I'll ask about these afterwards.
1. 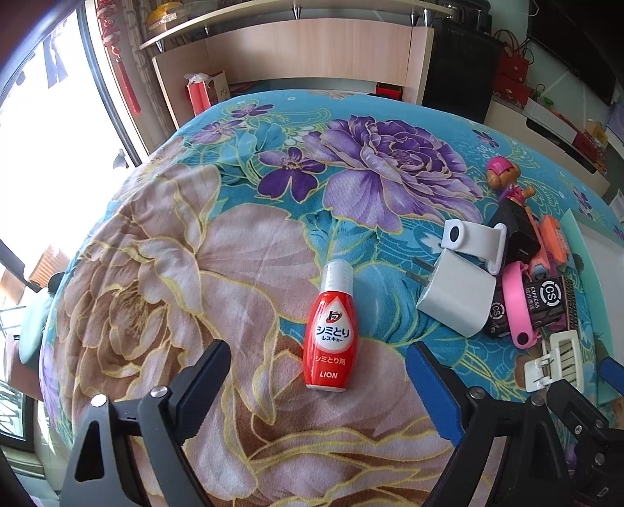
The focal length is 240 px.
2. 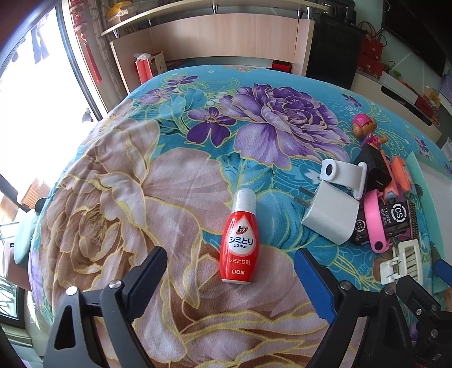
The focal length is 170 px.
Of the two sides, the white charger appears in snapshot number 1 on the right.
